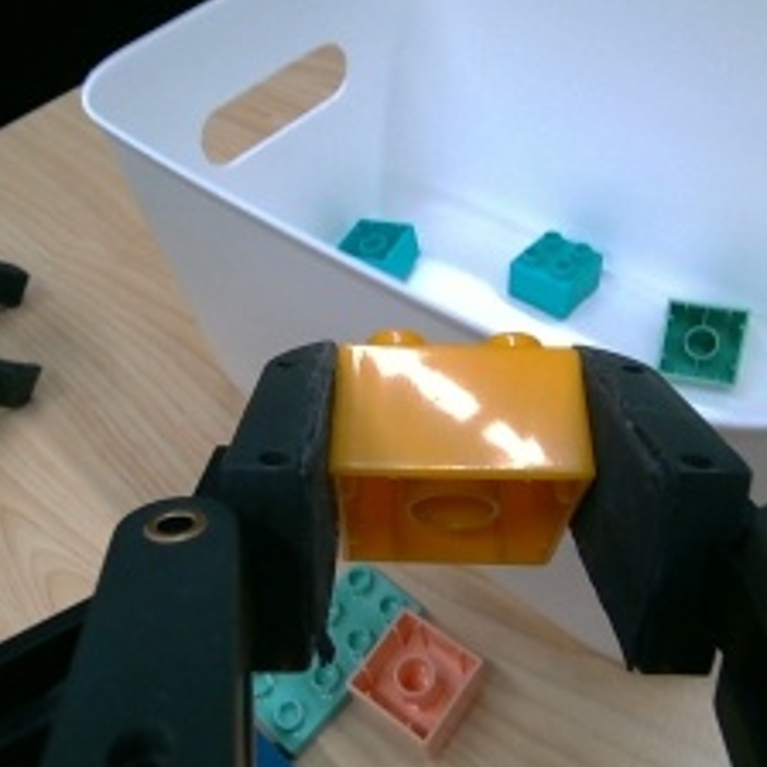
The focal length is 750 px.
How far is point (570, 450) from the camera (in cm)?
9.3
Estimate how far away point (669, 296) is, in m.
0.340
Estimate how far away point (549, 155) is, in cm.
34.5
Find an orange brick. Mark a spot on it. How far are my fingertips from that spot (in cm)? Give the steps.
Where the fingertips would meet: pixel (450, 426), depth ≈ 11.2 cm
Orange brick: pixel (460, 453), depth ≈ 9.3 cm
Ahead = object depth - fingertip depth = 9.3 - 11.2 = -1.9 cm
Right of the fingertips ≈ 0.0 cm
Down from the fingertips ≈ 0.2 cm
Total distance = √(ahead² + right² + down²) = √((-1.9)² + 0.0² + 0.2²) = 1.9 cm
